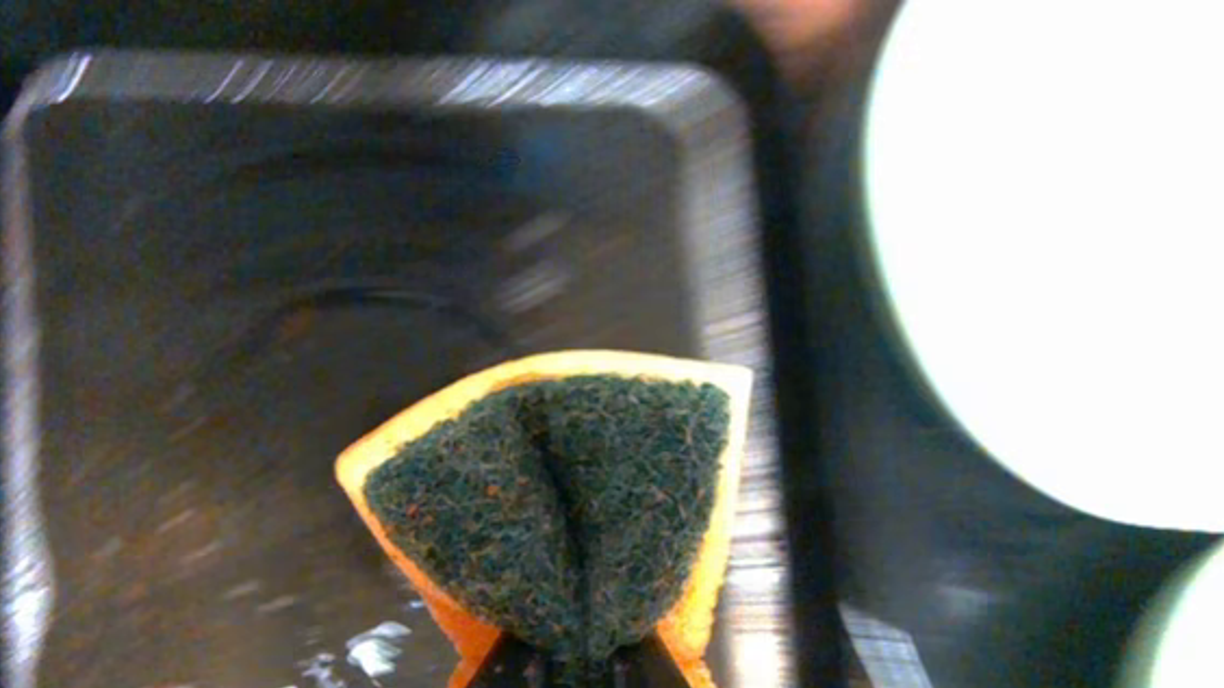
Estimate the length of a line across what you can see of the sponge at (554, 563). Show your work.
Physical span ≈ 5.7 cm
Edges: (389, 555), (720, 572)
Span in the image = sqrt((720 - 389)^2 + (572 - 555)^2) = 331 px
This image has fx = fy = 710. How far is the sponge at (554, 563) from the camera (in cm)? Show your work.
Depth = focal length * physical span / span in the image = 710 * 5.7 / 331 = 12.2 cm
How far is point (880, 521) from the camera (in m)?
0.19
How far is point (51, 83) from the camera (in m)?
0.16
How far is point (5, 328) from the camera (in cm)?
15.3
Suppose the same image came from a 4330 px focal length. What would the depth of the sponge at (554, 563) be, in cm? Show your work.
Depth = focal length * physical span / span in the image = 4330 * 5.7 / 331 = 74.6 cm
